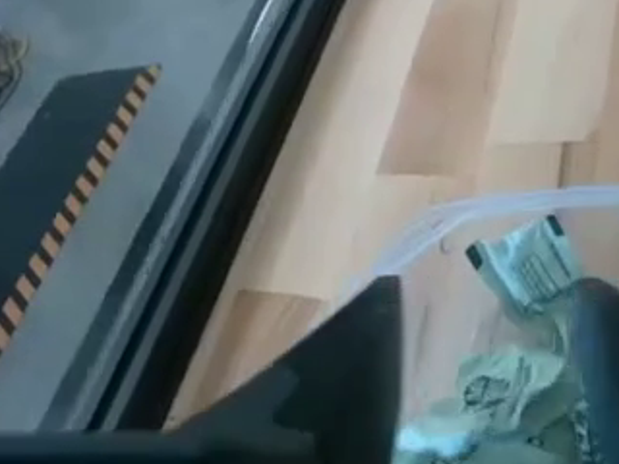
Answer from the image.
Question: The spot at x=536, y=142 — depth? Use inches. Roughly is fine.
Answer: That's 9 in.

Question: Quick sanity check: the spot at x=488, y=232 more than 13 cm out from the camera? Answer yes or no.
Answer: Yes

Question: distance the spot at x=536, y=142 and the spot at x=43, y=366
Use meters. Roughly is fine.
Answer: 1.66 m

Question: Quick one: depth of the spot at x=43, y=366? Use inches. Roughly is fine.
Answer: Its depth is about 66 in.

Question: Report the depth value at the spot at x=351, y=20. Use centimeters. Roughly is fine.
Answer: Approximately 31 cm.

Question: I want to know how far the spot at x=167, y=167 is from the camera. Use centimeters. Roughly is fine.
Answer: It's roughly 186 cm from the lens.

